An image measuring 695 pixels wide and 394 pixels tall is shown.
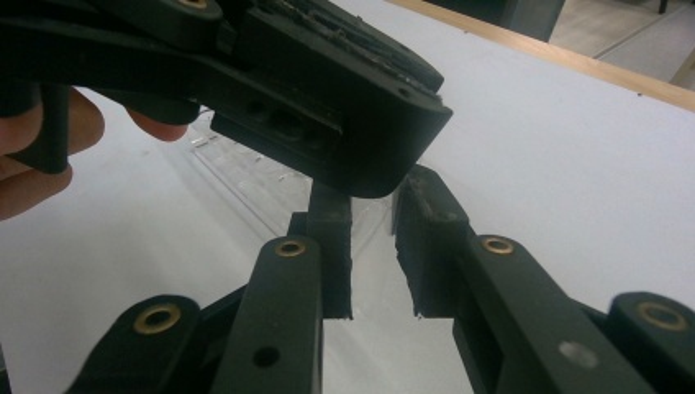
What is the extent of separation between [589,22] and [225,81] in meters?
3.043

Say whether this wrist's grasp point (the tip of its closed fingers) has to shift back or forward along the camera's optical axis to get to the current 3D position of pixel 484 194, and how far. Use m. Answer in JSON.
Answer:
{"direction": "forward", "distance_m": 0.132}

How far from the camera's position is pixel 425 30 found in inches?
17.37

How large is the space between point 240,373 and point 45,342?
7.36 inches

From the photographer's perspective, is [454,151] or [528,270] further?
[454,151]

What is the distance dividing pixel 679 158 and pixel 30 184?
39.6 centimetres

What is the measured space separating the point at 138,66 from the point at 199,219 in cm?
16.2

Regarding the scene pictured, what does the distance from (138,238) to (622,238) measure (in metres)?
0.296

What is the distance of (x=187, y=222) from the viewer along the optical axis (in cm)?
22.4

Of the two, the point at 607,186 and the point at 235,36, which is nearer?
the point at 235,36

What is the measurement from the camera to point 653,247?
215mm

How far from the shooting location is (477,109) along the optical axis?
320 mm

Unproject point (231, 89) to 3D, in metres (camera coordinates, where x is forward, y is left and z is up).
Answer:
(0.083, 0.027, 0.025)

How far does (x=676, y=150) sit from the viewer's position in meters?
0.282

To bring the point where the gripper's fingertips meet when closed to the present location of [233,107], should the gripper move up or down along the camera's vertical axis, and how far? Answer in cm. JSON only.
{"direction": "up", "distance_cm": 2.8}

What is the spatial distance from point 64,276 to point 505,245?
8.98 inches

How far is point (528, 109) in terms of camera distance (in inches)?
12.64

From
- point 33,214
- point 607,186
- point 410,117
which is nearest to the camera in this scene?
point 410,117

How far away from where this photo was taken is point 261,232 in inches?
8.64

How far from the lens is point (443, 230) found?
74mm

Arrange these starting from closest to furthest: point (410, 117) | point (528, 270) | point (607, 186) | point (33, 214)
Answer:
point (528, 270) < point (410, 117) < point (33, 214) < point (607, 186)

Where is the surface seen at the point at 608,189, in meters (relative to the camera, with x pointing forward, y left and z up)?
(0.249, -0.185, 0.005)

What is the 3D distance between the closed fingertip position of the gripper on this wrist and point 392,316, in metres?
0.090

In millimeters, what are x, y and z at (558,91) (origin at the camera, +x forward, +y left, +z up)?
(345, -205, 103)

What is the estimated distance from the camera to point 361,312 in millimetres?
184

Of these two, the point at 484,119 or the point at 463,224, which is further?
the point at 484,119

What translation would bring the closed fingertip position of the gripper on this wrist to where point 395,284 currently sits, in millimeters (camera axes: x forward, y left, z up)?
(83, -18, -42)
